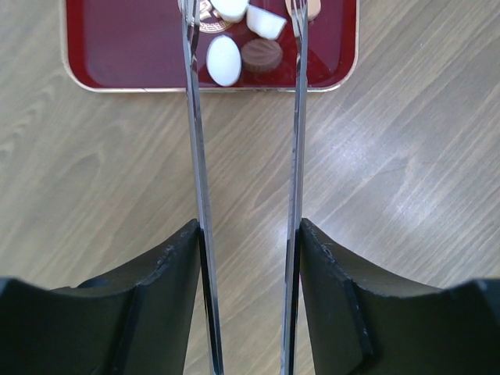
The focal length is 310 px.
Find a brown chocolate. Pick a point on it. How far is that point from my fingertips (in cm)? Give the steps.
Where the fingertips would meet: pixel (247, 223), depth ≈ 14.9 cm
Brown chocolate: pixel (261, 54), depth ≈ 25.0 cm
Ahead = object depth - fingertip depth = 25.0 - 14.9 = 10.1 cm
Right of the fingertips ≈ 1.0 cm
Down from the fingertips ≈ -12.7 cm
Straight-line distance = sqrt(ahead^2 + right^2 + down^2) = sqrt(10.1^2 + 1.0^2 + (-12.7)^2) = 16.3 cm
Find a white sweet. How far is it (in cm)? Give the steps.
Position in the image: (223, 55)
Edges: (223, 36), (223, 86)
Size in pixels = 86 - 36 = 50 px
Physical size ≈ 3.9 cm
Distance = focal length * physical size / size in pixels = 310 * 3.9 / 50 = 24.2 cm
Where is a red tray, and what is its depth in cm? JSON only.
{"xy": [122, 46], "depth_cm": 26.6}
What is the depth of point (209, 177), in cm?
27.5
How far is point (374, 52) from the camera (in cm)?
26.2
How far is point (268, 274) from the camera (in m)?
0.28
